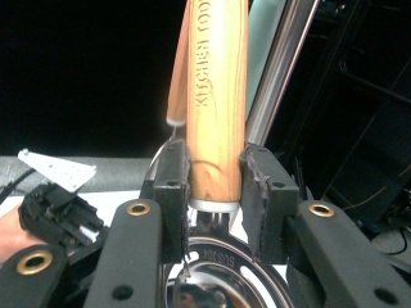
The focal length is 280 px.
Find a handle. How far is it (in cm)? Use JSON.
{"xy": [216, 96], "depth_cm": 9.7}
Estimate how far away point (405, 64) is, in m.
1.025
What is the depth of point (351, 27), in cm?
113.5
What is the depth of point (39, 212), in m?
0.328
